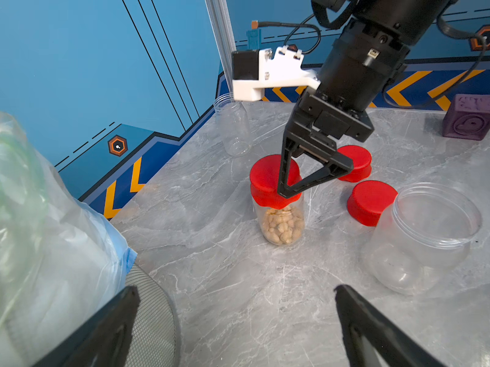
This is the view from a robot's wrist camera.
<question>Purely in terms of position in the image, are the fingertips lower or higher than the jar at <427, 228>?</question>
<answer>lower</answer>
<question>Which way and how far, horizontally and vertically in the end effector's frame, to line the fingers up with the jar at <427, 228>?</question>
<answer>17.7 cm right / 3.7 cm down</answer>
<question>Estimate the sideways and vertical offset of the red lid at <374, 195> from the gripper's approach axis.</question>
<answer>21.6 cm right / 8.0 cm down</answer>
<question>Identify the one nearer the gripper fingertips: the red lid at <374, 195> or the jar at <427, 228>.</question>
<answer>jar</answer>
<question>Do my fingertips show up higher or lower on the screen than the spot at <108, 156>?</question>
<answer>lower</answer>
